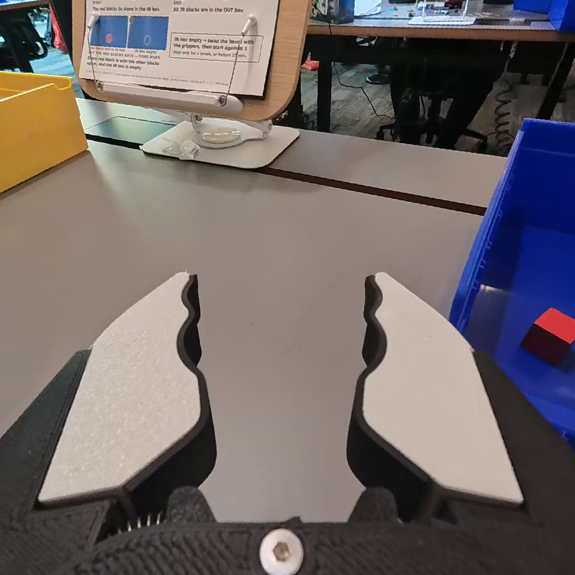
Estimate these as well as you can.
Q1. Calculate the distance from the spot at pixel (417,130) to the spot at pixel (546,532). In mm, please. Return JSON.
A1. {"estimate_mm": 2317}

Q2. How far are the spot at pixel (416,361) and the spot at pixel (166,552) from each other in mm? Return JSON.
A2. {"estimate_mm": 63}

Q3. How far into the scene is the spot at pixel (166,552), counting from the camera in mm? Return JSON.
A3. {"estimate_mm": 49}

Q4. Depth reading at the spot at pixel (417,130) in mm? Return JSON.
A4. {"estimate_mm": 2080}

